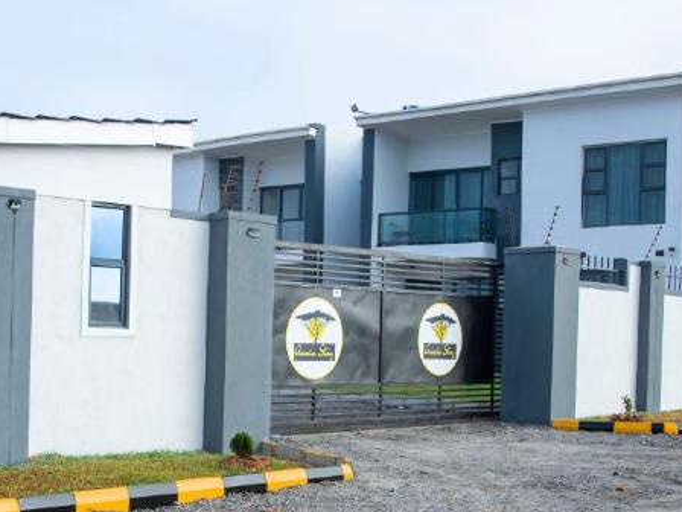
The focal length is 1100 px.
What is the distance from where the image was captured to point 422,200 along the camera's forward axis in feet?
114

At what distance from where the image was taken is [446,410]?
675 inches

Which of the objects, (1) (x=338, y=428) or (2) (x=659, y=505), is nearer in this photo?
(2) (x=659, y=505)

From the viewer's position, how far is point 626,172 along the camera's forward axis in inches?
1181

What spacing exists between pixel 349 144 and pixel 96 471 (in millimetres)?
26613

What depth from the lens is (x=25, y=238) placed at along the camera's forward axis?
33.1 ft

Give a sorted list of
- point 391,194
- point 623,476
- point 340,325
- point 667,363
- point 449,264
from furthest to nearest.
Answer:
point 391,194, point 667,363, point 449,264, point 340,325, point 623,476

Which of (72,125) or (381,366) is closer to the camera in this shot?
(381,366)

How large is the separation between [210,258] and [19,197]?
2489mm

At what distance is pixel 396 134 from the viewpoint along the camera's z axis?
34.6m

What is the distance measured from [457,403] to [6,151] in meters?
8.84

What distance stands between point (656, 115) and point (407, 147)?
8.17m

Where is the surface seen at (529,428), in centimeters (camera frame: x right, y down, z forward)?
(284, 263, 1691)

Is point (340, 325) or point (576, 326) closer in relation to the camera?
point (340, 325)

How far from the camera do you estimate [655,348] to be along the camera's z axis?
65.6ft

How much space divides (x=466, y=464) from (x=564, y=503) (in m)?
2.62

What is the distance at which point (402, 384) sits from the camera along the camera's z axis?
16.0m

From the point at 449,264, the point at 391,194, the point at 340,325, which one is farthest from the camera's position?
the point at 391,194

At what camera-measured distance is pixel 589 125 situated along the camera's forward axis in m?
30.5

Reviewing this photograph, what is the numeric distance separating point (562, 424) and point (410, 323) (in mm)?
3136

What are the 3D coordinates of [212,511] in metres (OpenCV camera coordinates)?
(-1.06, 2.10, 8.92)

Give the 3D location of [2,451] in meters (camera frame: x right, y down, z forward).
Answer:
(-3.10, 1.79, 9.79)

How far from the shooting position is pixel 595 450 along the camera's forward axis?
14.5 metres
